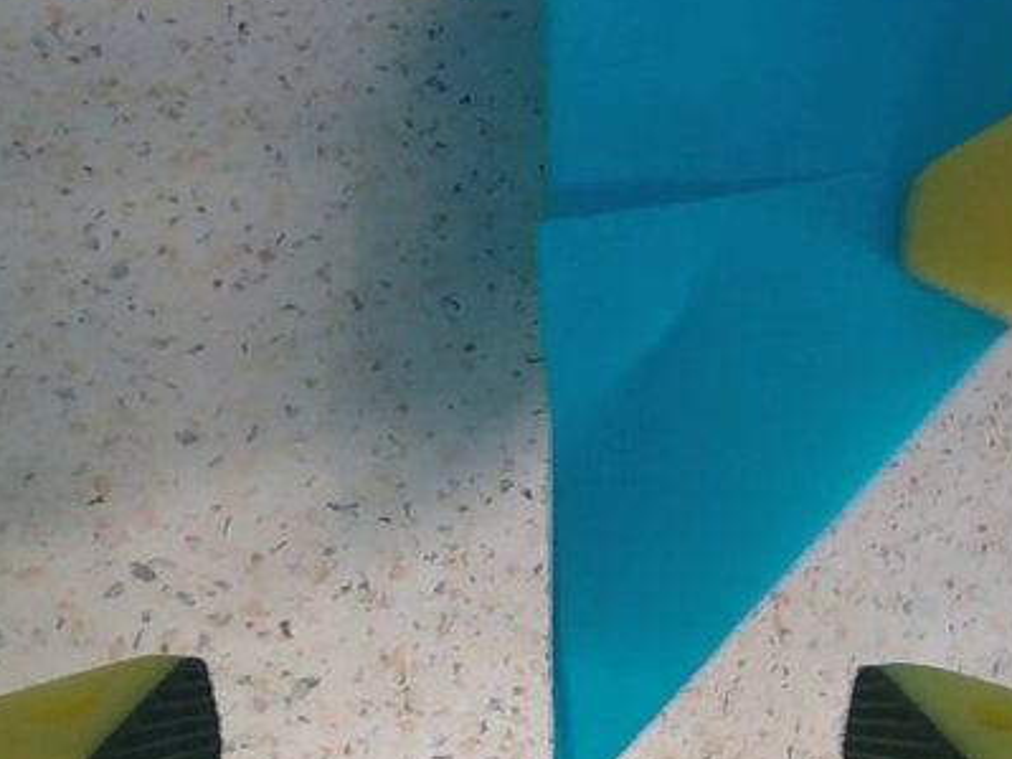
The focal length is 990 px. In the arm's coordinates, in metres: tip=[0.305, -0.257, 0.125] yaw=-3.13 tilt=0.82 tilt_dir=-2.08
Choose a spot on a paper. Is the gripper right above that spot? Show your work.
Paper: pixel (797, 69)
Spot straight below the gripper: (264, 632)
Gap right in the image ≈ 0.060 m
Gap up in the image ≈ 0.090 m
Image right, in the arm's axes = (cos(yaw), sin(yaw)) = (cos(-3.13), sin(-3.13)) = (-1.000, -0.012)
Image up, in the arm's axes = (-sin(yaw), cos(yaw)) = (0.012, -1.000)
Move = gap right × image right + gap up × image up = 0.060 × (-1.000, -0.012) + 0.090 × (0.012, -1.000) = (-0.059, -0.091) m
Goal = tip + move = (0.305, -0.257) + (-0.059, -0.091) = (0.246, -0.348) m
Length of the move = √((-0.059)² + (-0.091)²) = 0.108 m
Lined up (within 0.02 m)? 0.108 ≥ 0.02, so no
